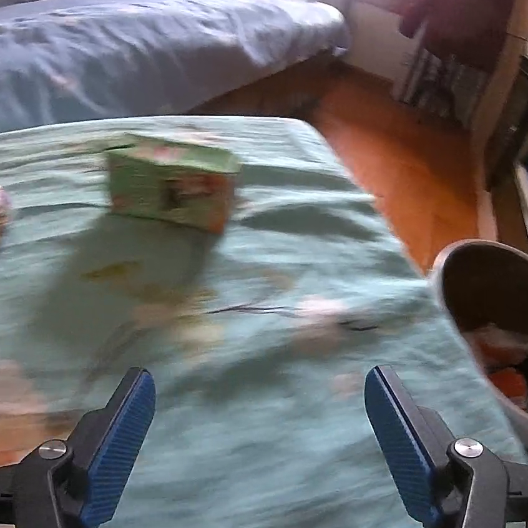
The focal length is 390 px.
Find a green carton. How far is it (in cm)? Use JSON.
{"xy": [179, 182], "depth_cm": 22.5}
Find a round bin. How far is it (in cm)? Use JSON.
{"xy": [484, 283], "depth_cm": 34.6}
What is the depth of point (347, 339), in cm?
20.2
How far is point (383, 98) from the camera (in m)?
2.11
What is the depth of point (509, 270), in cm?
33.4
